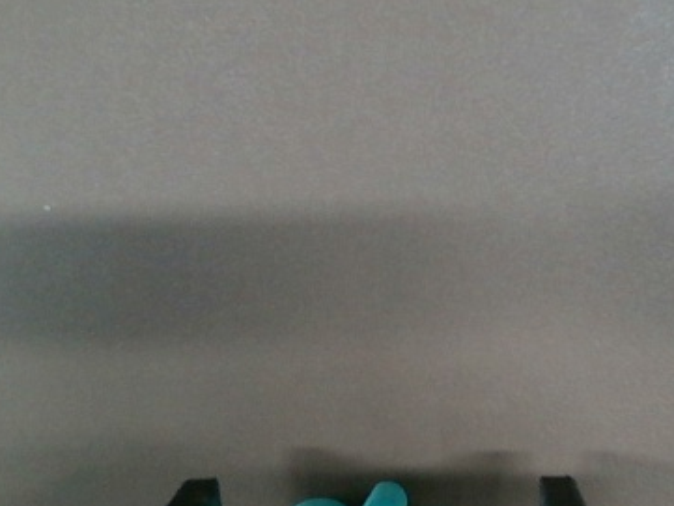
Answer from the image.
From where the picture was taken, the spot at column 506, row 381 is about 16.7 centimetres away.
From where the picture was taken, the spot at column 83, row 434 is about 19.5 centimetres away.
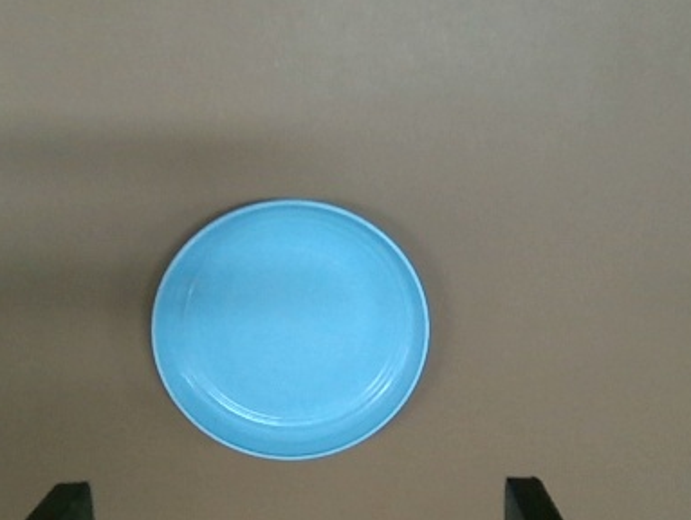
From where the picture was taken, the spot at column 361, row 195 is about 50.3 centimetres away.
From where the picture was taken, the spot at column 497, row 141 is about 49.7 centimetres away.
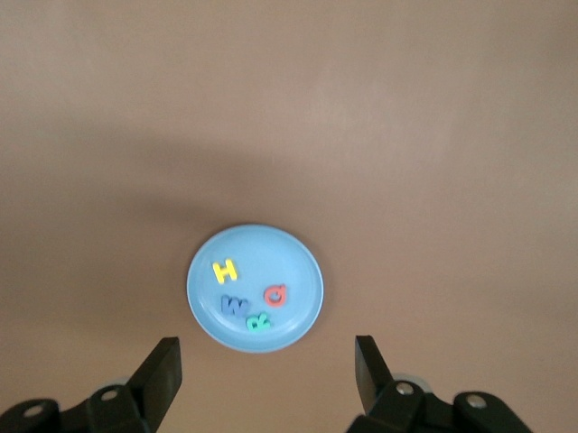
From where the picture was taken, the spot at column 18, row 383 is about 56.6 centimetres away.
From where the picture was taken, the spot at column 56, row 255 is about 51.7 centimetres away.
